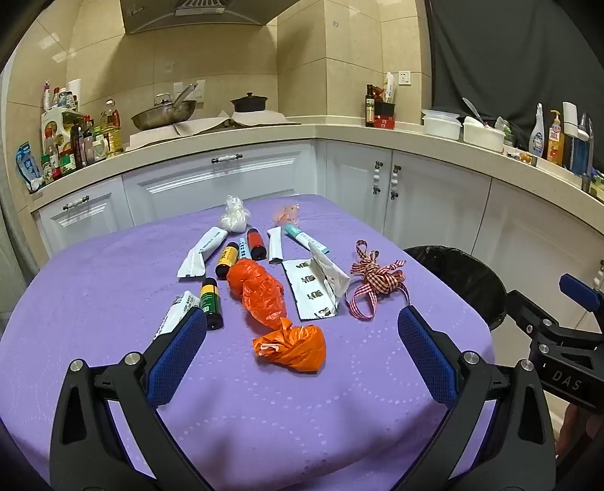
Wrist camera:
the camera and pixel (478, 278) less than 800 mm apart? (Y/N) Y.
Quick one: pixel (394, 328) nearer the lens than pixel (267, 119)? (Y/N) Y.
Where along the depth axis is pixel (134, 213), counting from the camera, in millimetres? 663
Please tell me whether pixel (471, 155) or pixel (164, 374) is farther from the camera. pixel (471, 155)
